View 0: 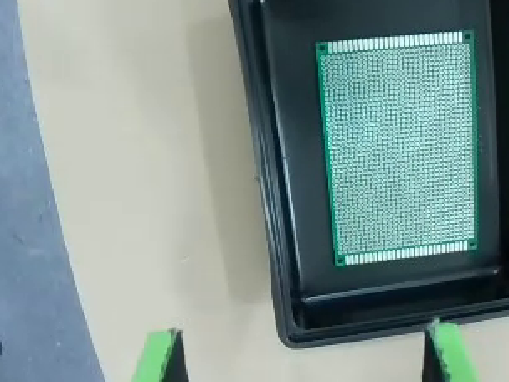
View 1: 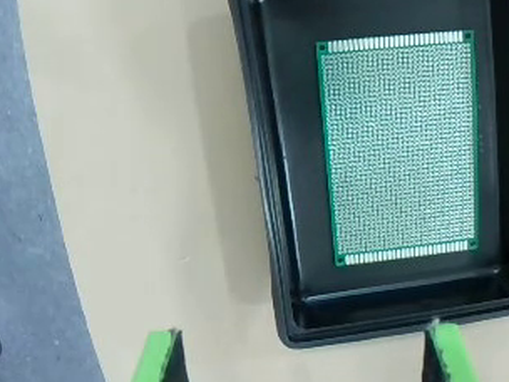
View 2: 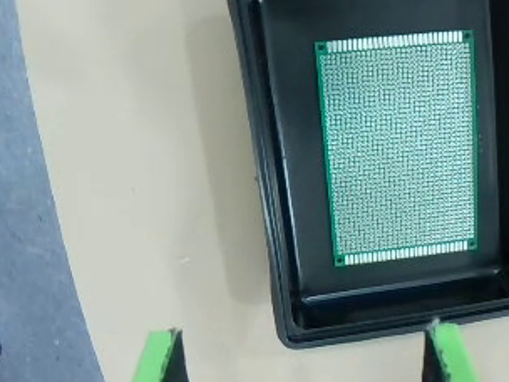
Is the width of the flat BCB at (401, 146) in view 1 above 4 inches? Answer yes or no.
No.
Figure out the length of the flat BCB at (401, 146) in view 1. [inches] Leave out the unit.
4.6
